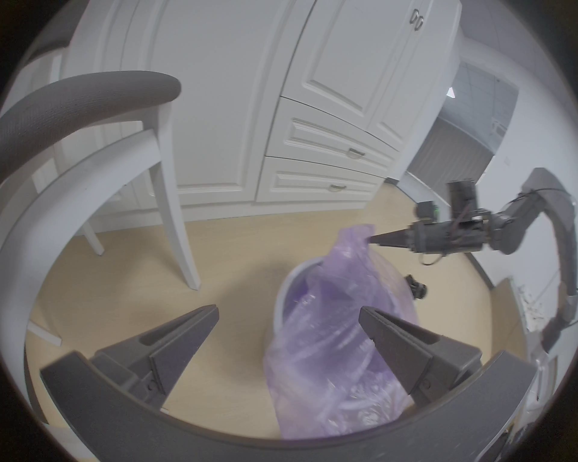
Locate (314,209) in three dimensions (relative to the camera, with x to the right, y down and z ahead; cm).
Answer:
(13.3, -11.6, 80.0)

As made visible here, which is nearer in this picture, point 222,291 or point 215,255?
point 222,291

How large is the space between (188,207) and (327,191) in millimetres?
593

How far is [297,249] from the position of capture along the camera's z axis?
0.591 metres

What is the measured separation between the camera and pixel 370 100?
42.8cm

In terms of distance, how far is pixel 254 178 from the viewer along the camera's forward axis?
0.506 meters

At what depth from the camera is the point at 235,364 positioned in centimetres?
27.6

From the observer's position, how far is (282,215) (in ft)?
2.333

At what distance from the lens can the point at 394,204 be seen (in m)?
1.430

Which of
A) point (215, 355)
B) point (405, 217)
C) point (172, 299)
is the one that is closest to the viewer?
point (215, 355)

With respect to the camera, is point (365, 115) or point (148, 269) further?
point (365, 115)

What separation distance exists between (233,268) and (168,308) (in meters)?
0.216

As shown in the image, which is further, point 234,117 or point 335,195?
point 335,195

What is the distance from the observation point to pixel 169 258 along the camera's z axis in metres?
0.400

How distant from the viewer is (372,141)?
23.09 inches

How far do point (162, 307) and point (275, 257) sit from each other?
0.373 m

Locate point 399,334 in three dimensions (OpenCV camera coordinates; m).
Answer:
(0.050, 0.046, 0.053)

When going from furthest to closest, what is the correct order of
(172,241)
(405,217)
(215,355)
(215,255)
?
(405,217) → (215,255) → (215,355) → (172,241)

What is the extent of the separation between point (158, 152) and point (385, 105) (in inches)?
30.11

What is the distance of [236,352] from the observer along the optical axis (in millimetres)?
296

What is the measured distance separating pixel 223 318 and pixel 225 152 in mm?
448

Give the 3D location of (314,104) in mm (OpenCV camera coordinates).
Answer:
(77, -384, 388)

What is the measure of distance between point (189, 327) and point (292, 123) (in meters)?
0.515
